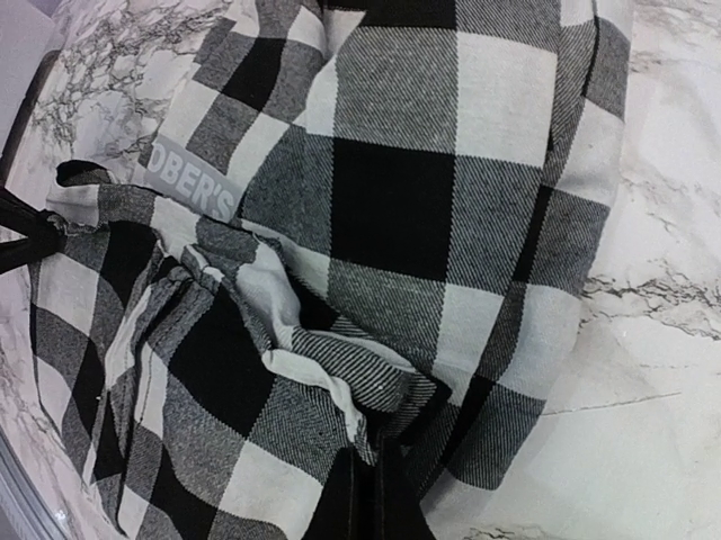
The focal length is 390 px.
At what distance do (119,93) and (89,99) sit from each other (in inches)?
2.15

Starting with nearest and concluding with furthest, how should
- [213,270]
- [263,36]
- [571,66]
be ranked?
[571,66] < [213,270] < [263,36]

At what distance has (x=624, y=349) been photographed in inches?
4.40

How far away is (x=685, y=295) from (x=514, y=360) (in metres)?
0.074

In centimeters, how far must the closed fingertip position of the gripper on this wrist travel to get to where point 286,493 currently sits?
3.1

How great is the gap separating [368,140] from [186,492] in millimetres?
144

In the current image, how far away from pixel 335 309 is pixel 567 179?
89mm

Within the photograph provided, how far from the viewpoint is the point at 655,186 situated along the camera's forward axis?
11.4cm

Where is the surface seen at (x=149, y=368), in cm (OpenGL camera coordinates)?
(-7.8, -3.9, -13.3)

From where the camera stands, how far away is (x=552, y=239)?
0.117 meters

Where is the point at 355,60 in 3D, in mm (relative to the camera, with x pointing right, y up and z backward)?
(1, 66, -111)

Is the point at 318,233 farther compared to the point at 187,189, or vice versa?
the point at 187,189

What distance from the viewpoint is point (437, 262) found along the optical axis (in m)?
0.118

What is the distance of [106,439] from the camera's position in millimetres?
148

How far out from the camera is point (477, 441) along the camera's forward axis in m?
0.113

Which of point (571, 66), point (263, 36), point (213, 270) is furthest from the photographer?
point (263, 36)

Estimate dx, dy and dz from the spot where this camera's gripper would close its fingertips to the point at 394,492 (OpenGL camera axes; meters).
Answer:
(0.008, 0.006, 0.024)

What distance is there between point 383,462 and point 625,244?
0.112 meters

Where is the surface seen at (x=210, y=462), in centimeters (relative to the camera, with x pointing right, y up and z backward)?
(-4.8, -6.7, -11.6)

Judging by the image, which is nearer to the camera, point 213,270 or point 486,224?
point 486,224

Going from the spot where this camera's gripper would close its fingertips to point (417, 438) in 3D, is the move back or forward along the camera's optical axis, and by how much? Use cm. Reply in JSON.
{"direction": "forward", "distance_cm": 1.8}

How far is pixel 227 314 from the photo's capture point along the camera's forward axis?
0.123 m

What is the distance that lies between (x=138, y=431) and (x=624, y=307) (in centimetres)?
19.8

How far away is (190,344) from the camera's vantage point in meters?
0.124

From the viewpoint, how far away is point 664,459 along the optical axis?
9.8 centimetres

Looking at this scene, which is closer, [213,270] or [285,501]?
[285,501]

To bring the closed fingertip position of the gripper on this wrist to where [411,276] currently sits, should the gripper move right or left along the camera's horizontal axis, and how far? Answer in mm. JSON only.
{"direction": "right", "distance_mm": 18}
